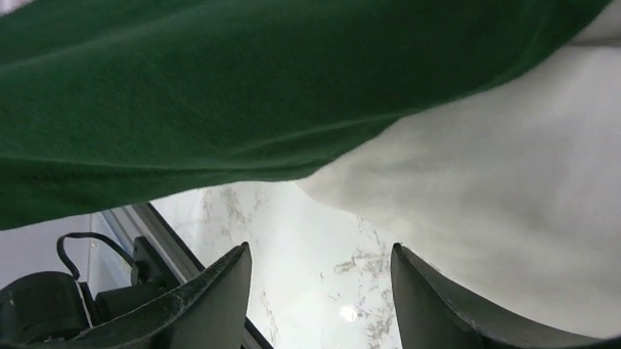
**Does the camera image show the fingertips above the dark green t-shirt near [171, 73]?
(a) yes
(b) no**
(b) no

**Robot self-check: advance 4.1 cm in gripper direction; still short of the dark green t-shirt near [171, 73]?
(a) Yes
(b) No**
(b) No

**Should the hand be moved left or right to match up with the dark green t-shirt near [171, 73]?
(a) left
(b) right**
(a) left

